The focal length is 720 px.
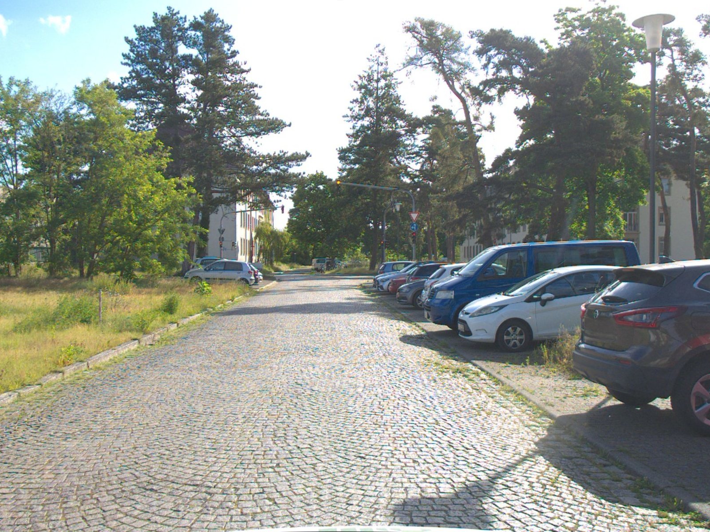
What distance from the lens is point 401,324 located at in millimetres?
18413

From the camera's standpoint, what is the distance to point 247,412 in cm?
739

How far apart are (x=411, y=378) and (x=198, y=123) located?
4736 cm

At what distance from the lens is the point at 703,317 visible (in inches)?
264

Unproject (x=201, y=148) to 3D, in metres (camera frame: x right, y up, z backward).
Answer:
(-12.66, 9.28, -58.84)

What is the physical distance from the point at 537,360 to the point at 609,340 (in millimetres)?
4403

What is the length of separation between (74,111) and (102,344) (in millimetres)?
26638

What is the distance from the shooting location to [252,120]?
2319 inches

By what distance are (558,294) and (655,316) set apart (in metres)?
6.35

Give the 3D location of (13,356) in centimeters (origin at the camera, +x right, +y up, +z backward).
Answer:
(-524, -132, -1087)

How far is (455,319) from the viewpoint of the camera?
15517 millimetres

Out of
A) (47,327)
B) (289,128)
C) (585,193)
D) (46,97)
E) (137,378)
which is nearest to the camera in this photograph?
(137,378)

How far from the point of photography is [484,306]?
13.5 meters

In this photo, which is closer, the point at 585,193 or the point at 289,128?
the point at 585,193

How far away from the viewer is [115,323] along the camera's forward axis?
1512 centimetres

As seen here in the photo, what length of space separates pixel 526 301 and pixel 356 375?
473 centimetres

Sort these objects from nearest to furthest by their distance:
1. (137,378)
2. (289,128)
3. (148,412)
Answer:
(148,412) → (137,378) → (289,128)

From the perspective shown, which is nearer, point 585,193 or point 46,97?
point 46,97

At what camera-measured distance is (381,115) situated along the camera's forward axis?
7953 cm

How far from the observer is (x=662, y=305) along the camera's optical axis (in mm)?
6773

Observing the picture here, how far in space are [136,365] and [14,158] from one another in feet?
90.4

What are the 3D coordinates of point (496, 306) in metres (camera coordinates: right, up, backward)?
(2.61, -0.71, -13.27)

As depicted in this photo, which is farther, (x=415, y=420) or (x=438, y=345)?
(x=438, y=345)
